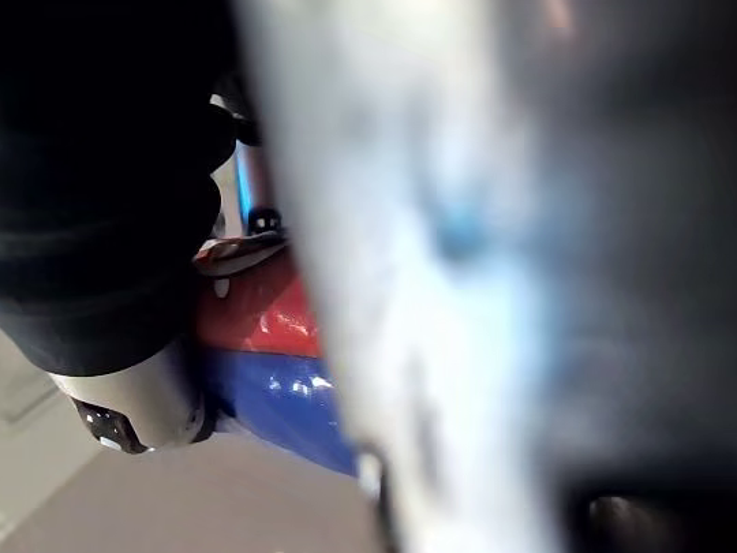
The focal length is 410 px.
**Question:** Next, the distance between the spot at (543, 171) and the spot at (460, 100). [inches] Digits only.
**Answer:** 0.7

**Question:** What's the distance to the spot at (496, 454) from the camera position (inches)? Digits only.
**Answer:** 2.9

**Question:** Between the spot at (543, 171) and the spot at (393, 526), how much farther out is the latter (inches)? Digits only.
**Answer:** 0.9

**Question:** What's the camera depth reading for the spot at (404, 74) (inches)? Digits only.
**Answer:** 2.5

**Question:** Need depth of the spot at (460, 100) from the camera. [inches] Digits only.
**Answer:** 2.5

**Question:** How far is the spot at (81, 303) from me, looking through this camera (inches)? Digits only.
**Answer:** 2.6

